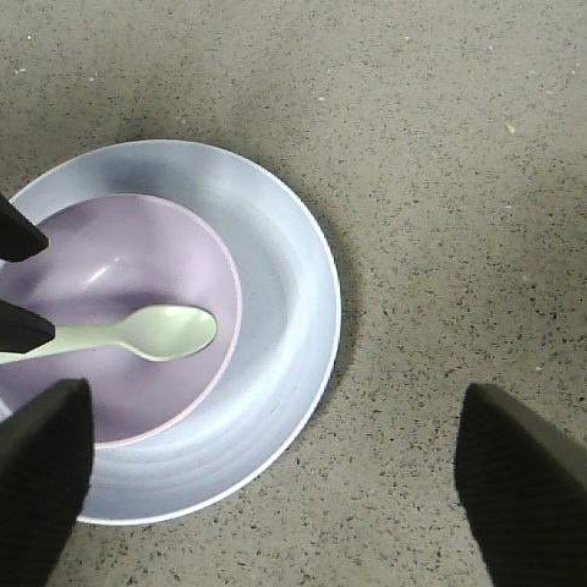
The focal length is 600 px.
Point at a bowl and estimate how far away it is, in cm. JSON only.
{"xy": [125, 253], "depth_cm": 36.0}
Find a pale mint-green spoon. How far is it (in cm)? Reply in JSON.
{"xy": [160, 333], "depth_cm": 33.9}
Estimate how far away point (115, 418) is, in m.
0.311
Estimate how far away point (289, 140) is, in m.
0.413
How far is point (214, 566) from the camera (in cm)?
30.2
